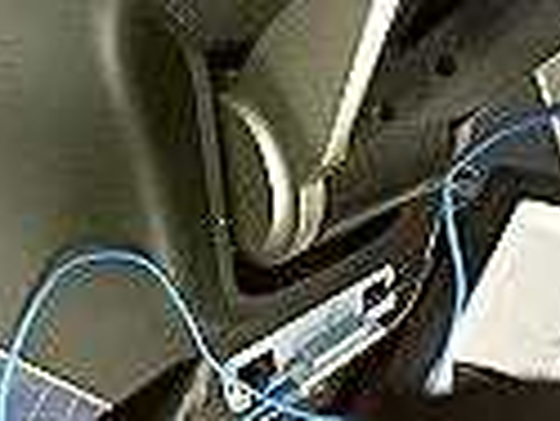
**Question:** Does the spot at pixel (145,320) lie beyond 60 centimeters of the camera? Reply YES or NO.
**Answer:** NO

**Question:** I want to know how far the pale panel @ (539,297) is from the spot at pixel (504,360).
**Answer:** That's roughly 14.5 centimeters.

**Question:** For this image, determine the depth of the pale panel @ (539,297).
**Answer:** I'd say 83.6 centimeters.

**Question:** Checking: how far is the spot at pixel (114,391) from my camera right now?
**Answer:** I'd estimate 26.0 centimeters.

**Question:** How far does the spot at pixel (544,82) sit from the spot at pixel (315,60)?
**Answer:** Just about 145.3 centimeters.

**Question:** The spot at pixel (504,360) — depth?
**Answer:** Somewhere near 82.9 centimeters.

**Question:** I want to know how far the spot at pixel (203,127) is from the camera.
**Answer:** Its depth is about 22.8 centimeters.

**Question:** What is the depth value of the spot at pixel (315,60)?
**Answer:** Roughly 18.3 centimeters from the viewpoint.

